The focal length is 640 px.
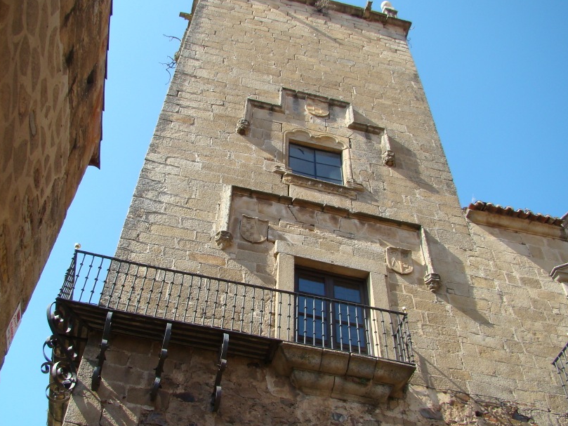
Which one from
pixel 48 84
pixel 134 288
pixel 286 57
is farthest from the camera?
pixel 286 57

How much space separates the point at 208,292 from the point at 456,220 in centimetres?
425

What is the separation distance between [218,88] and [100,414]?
6.33 metres

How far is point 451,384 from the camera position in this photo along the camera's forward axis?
277 inches

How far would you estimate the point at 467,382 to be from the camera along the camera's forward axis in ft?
23.3

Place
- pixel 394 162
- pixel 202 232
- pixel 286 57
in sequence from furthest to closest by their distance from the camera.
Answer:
pixel 286 57, pixel 394 162, pixel 202 232

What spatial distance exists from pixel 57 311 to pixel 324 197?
14.0 ft

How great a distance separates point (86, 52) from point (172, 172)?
2.29 meters

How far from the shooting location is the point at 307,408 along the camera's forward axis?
20.9 feet

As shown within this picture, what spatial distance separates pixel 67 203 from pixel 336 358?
3508 mm

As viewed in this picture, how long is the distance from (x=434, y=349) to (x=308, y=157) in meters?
3.81

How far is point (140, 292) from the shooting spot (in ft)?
22.4

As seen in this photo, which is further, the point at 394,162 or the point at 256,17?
the point at 256,17

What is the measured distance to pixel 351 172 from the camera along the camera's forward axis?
9737mm

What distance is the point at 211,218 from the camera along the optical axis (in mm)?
8120

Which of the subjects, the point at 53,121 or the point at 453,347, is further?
the point at 453,347

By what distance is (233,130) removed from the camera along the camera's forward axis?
9.83 m

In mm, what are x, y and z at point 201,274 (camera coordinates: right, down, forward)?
(-930, 691, 7251)

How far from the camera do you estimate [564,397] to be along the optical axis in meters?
7.30

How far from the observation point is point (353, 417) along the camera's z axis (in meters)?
6.40

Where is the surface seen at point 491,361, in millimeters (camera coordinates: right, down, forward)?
(2387, 1712, 7467)

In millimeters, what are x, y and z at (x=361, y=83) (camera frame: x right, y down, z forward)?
(1455, -2416, 12202)

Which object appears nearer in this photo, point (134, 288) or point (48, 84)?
point (48, 84)
